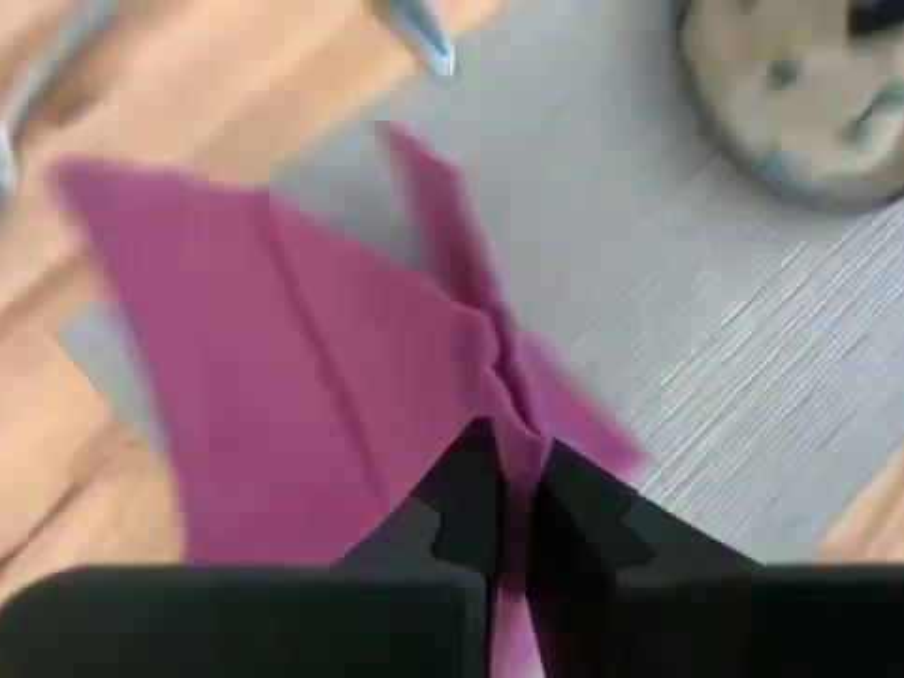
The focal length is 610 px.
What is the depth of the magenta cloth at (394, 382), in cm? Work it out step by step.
True size ≈ 18.9 cm
Endpoints: (170, 459), (530, 337)
Size in the image = √((530 − 170)² + (459 − 337)²) = 380 px
Distance = focal length × true size / size in the image = 610 × 18.9 / 380 = 30.3 cm
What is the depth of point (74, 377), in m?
0.278
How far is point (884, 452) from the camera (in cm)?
38.7
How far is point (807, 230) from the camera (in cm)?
38.4
